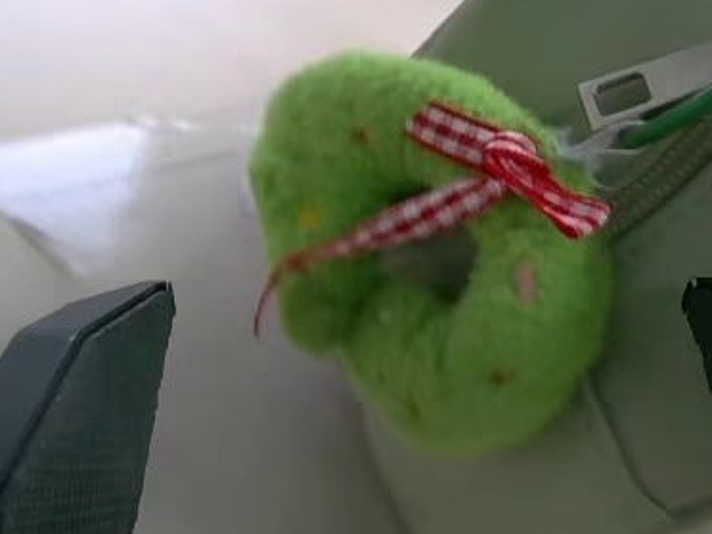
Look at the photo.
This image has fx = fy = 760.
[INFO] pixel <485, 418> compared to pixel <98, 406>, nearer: pixel <98, 406>
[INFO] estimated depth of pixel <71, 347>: 0.07 metres
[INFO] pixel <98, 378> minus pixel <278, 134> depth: -0.05 metres
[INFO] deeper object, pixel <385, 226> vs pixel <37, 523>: pixel <385, 226>
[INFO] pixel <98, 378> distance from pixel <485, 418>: 0.06 metres
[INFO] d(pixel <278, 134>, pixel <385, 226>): 0.03 metres
